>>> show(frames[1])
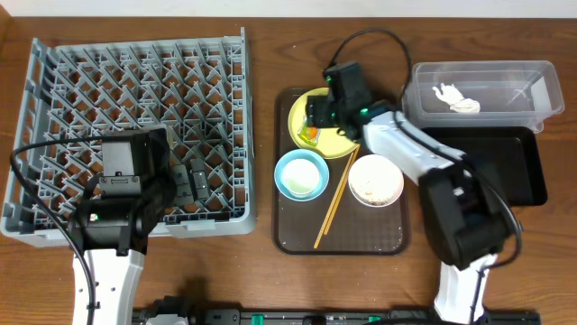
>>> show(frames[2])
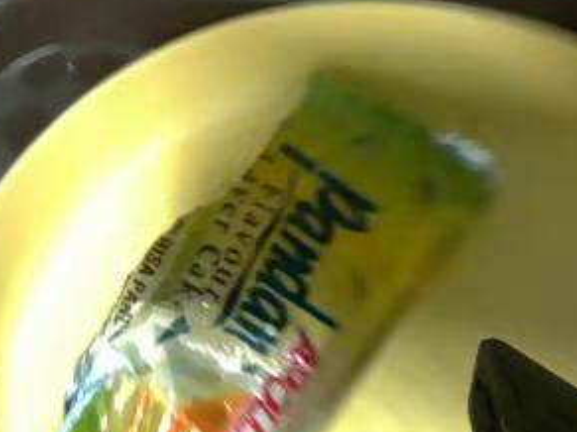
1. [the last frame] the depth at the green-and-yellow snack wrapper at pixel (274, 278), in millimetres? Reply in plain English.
It's about 135 mm away.
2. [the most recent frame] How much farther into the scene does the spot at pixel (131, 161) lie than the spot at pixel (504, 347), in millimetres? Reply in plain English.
Approximately 48 mm.
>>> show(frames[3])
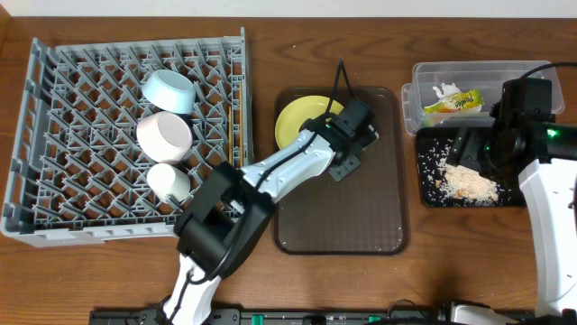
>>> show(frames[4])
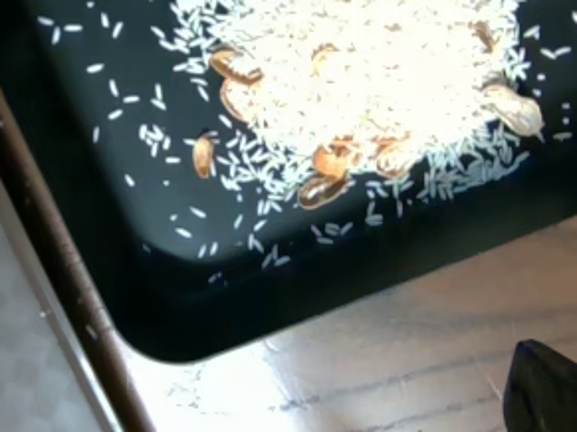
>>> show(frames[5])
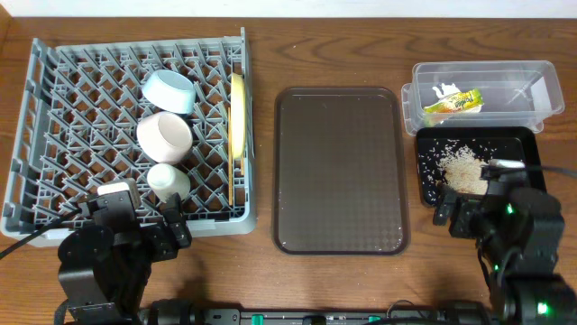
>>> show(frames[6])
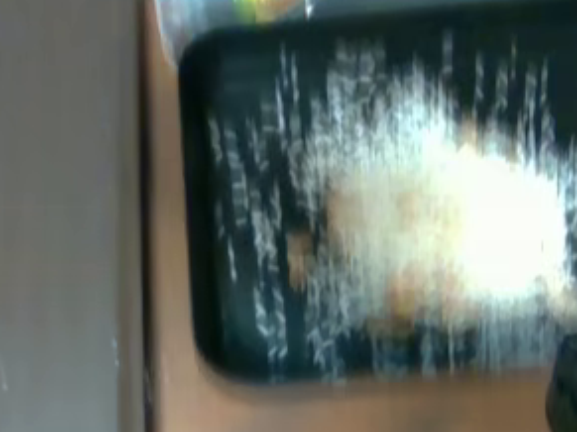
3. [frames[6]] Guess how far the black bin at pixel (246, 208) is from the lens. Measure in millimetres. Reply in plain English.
Approximately 334 mm.
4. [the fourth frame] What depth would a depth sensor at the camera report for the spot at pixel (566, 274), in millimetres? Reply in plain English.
Estimated at 284 mm.
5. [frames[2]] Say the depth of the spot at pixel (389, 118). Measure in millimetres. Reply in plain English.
Its depth is about 136 mm.
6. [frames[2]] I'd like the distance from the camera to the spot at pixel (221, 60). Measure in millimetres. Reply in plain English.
It's about 136 mm away.
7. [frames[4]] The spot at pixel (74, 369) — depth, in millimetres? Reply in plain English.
278 mm.
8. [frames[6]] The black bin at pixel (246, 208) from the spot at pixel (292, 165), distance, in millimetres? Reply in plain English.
approx 34 mm
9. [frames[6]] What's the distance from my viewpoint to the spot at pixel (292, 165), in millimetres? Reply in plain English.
Close to 343 mm.
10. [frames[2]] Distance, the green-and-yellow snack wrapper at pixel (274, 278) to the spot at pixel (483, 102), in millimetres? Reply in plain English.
Around 54 mm.
